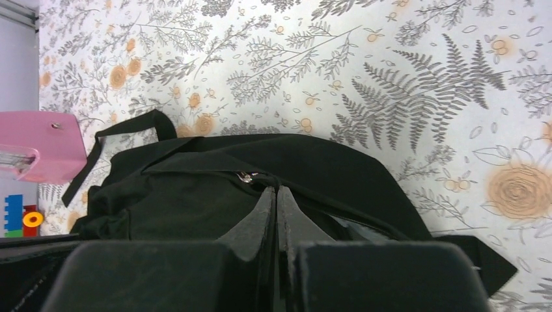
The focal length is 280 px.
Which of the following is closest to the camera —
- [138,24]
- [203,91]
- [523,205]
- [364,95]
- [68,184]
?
[523,205]

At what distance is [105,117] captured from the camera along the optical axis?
46.3 centimetres

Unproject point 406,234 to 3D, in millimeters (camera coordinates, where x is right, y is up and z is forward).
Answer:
(101, -59, 221)

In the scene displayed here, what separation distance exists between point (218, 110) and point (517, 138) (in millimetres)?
306

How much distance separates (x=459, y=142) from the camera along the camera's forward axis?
24.4 centimetres

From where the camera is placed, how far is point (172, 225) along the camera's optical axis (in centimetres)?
24.6

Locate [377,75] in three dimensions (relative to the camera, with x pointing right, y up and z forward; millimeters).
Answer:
(98, 84, 278)

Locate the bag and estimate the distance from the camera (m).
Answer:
[181,207], 0.243 m

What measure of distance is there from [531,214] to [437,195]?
0.07m

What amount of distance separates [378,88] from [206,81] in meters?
0.22

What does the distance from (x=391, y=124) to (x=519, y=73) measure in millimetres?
105

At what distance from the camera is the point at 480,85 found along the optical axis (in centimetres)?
24.0

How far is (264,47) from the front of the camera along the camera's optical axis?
1.105 feet

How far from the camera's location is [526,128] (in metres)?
0.23

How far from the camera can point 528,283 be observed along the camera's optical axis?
0.22 metres

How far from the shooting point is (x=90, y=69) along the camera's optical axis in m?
0.49

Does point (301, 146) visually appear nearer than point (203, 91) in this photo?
Yes

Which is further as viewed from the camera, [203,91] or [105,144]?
[105,144]
